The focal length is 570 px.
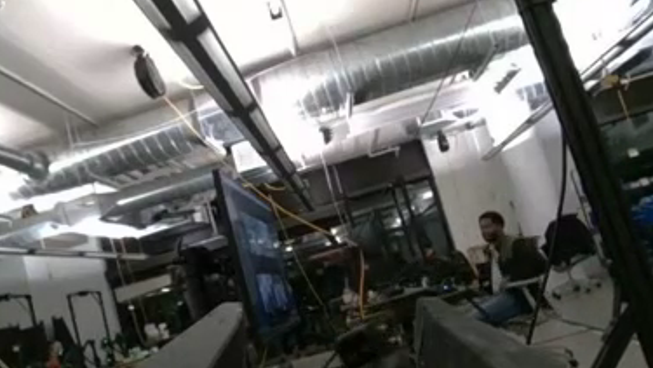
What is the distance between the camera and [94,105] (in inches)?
142.69

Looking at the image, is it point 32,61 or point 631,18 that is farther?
point 631,18

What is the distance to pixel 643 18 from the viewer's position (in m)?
3.794

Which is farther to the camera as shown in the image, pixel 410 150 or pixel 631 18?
pixel 410 150

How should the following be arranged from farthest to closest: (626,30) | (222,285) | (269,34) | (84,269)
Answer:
1. (84,269)
2. (626,30)
3. (269,34)
4. (222,285)

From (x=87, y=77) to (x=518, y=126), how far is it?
132.11 inches

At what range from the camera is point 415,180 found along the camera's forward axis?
483.1 cm

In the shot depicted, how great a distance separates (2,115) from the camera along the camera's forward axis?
339.1cm

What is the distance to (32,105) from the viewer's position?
3.402m

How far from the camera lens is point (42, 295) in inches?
177.46

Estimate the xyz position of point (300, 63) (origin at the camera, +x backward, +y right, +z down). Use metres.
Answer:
(-3.694, -0.177, -0.770)

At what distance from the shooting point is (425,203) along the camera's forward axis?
4771mm

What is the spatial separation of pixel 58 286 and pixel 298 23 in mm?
3028

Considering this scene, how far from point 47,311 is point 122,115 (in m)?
1.892

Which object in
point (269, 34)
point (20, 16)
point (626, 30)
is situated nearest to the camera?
point (20, 16)

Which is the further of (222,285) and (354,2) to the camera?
(354,2)

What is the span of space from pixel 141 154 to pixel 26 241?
146.9 centimetres

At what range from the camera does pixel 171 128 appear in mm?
3805

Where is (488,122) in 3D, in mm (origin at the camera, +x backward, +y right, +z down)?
(-4857, 1330, -498)

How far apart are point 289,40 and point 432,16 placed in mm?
949

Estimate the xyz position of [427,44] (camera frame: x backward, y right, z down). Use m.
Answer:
(-3.689, 0.626, -0.873)

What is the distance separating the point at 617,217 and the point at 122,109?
139.14 inches

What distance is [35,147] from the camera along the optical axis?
151.91 inches
